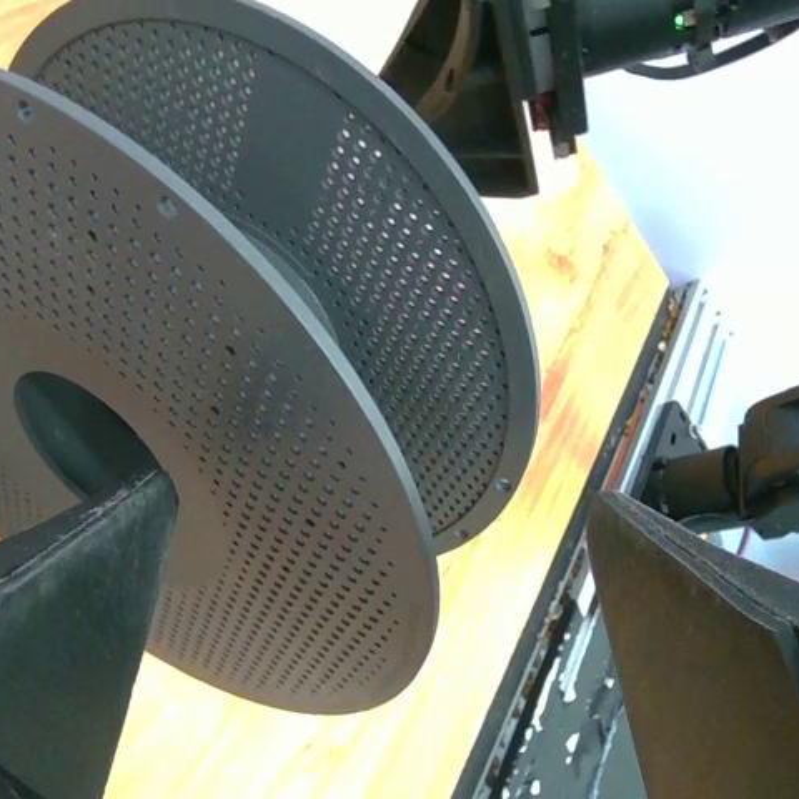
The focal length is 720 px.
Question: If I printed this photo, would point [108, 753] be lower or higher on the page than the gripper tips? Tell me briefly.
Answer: Point [108, 753] is lower in the photo.

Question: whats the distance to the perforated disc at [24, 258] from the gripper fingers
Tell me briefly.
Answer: My estimate: 3.4 in.

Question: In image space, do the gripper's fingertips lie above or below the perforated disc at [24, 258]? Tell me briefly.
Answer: In the image, the gripper's fingertips are below the perforated disc at [24, 258].

